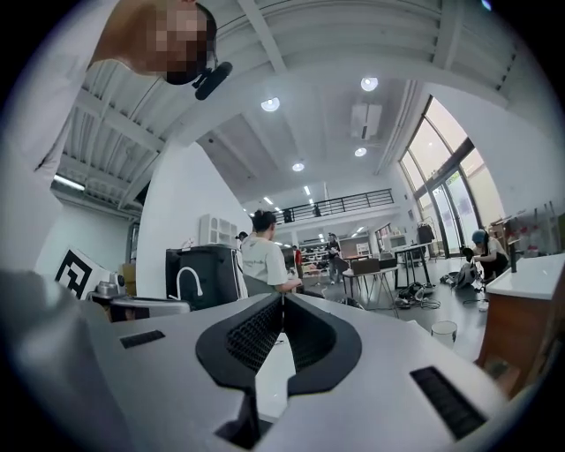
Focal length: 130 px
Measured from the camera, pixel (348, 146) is 15.3 ft away.
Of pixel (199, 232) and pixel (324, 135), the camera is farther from pixel (324, 135).
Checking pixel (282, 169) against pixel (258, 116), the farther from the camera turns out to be pixel (282, 169).
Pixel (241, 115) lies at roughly 11.8 ft from the camera.
